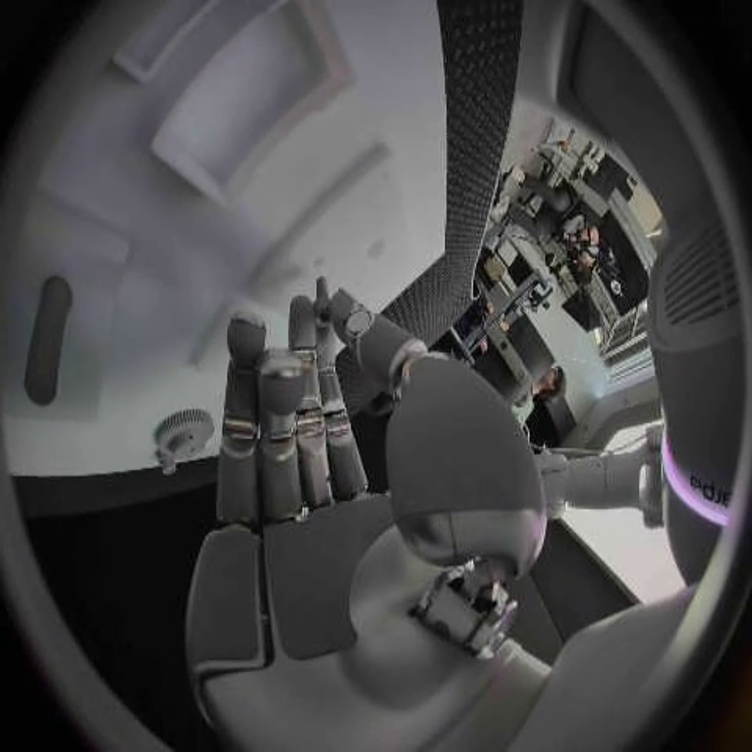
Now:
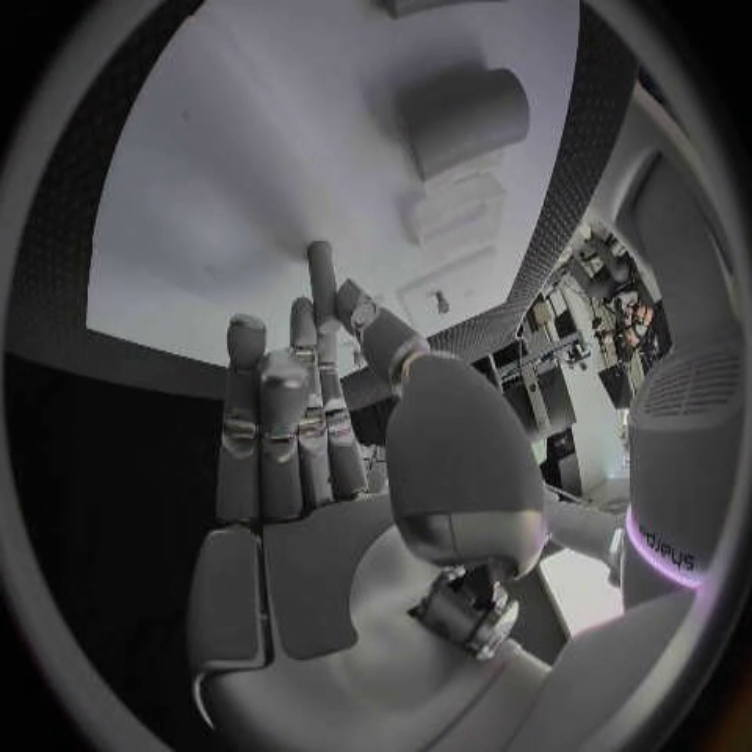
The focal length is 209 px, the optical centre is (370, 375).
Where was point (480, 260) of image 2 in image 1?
[382, 216]
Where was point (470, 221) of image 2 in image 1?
[334, 157]
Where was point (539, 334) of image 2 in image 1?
[496, 290]
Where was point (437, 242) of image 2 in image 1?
[294, 211]
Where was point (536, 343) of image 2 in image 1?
[495, 300]
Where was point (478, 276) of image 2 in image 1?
[391, 241]
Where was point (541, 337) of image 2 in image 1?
[499, 292]
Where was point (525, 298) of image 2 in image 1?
[469, 253]
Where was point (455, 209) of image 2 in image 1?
[294, 146]
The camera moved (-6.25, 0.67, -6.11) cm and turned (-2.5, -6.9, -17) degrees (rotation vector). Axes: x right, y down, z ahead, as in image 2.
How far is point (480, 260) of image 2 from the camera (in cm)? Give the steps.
In image 1: (382, 216)
Lens distortion: too large to triangulate
Estimated depth ≈ 18.9 cm
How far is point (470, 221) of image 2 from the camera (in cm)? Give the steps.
In image 1: (334, 157)
Lens distortion: too large to triangulate
Estimated depth ≈ 14.2 cm
